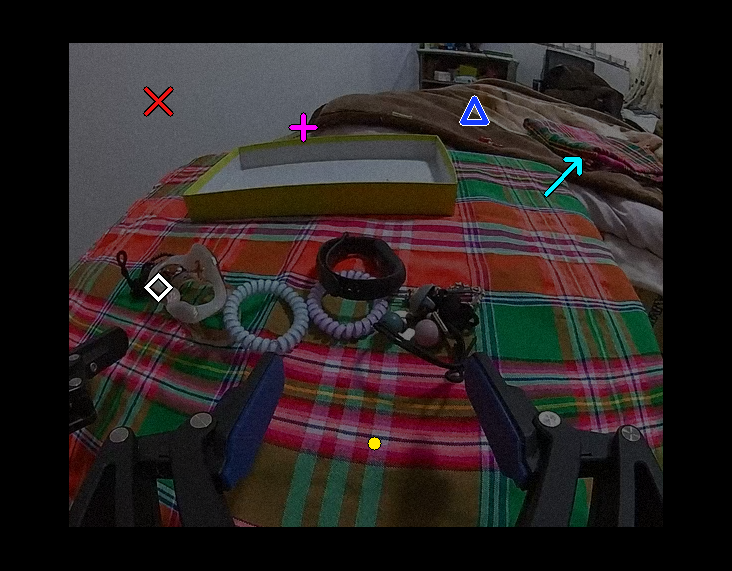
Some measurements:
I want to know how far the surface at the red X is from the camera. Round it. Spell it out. sixty-nine centimetres
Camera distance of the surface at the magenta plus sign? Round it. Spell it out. one hundred twenty-eight centimetres
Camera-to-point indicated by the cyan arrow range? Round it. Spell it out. forty-nine centimetres
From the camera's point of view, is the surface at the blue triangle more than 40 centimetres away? yep
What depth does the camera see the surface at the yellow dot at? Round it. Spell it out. thirteen centimetres
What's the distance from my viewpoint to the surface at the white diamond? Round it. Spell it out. seventeen centimetres
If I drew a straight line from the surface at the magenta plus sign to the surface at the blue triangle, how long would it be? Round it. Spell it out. eighty-nine centimetres
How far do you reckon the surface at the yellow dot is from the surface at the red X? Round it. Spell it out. one hundred nine centimetres
